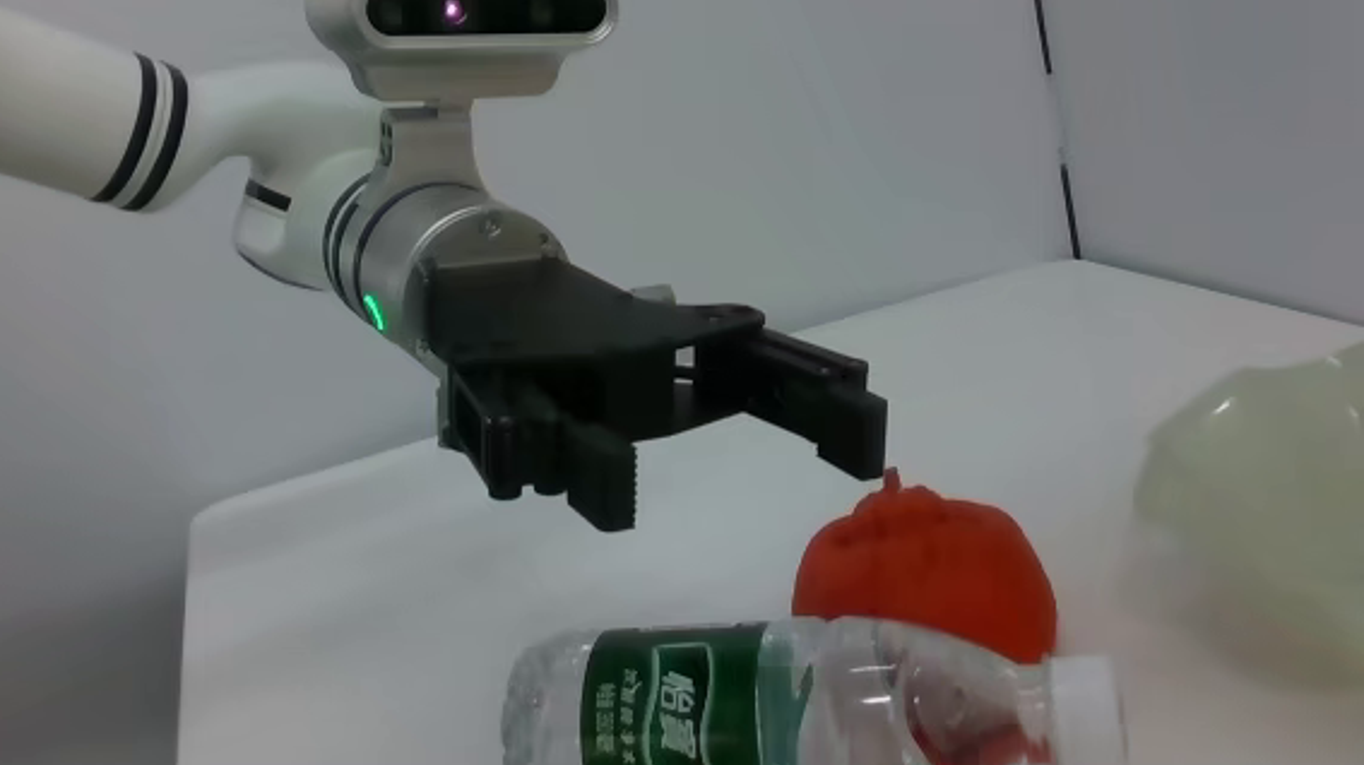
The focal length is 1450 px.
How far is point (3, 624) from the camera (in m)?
0.856
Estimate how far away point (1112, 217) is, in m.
0.941
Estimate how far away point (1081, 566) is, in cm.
55.4
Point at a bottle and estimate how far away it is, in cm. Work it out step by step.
Position in the image: (795, 725)
Endpoints: (503, 730), (1122, 725)
Size in pixels = sqrt((1122 - 503)^2 + (730 - 725)^2) = 619 px
Actual size ≈ 17.5 cm
Distance = focal length * actual size / size in pixels = 1450 * 17.5 / 619 = 41.0 cm
